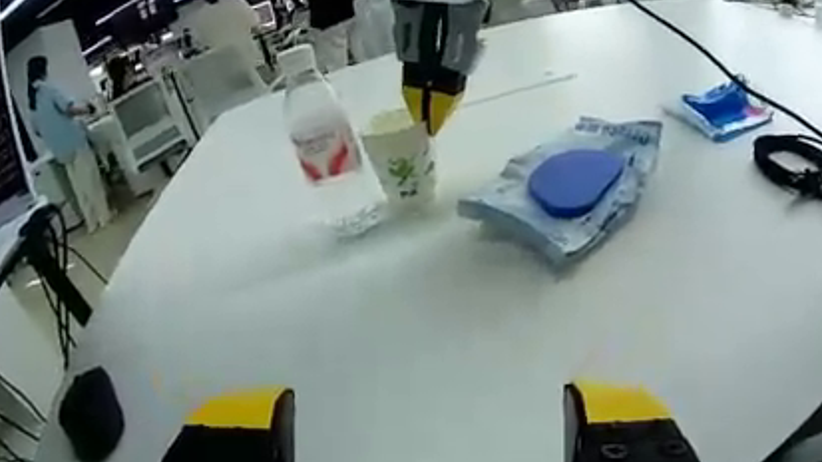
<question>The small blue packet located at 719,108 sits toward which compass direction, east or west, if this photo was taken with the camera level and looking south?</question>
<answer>west</answer>
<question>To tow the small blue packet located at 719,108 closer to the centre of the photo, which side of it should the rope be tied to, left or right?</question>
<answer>left</answer>
